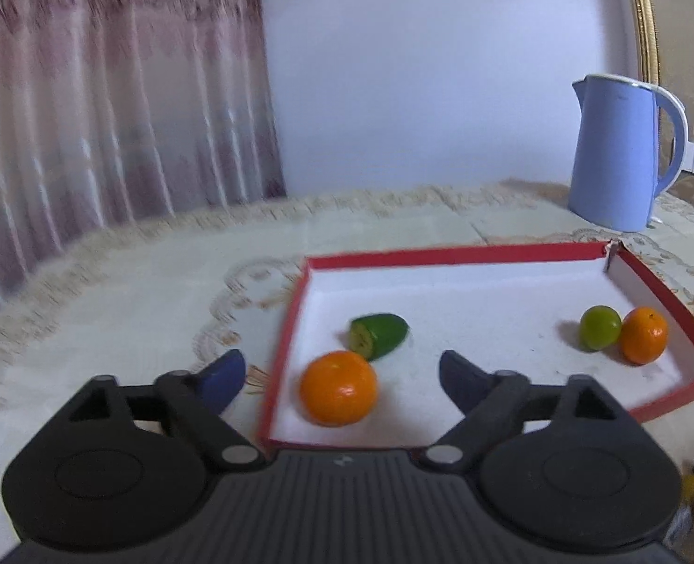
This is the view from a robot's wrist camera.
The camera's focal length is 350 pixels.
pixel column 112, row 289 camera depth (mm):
346
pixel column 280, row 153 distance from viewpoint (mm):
1217
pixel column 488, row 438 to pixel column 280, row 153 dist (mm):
1290
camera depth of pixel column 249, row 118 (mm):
1099
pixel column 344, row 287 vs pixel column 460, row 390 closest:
pixel column 460, row 390
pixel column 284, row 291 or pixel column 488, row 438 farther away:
pixel column 284, row 291
